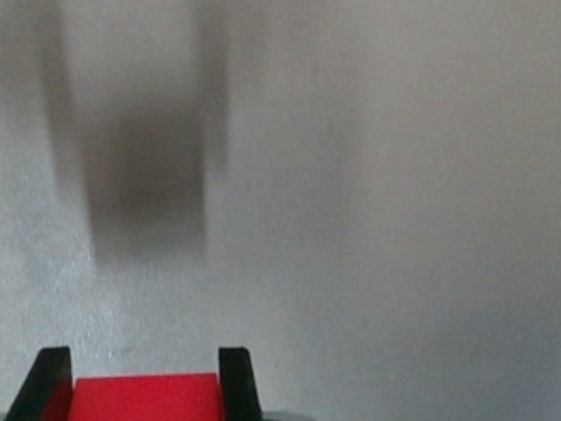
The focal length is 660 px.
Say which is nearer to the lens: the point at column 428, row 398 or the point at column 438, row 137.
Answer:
The point at column 438, row 137 is closer.
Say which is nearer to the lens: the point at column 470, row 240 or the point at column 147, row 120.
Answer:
The point at column 147, row 120 is closer.
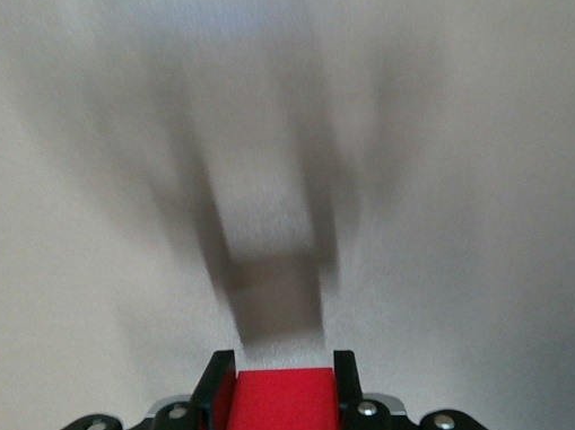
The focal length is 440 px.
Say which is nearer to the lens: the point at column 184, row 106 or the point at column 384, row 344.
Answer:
The point at column 184, row 106 is closer.
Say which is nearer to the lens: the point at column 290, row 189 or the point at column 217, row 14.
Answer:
The point at column 217, row 14 is closer.
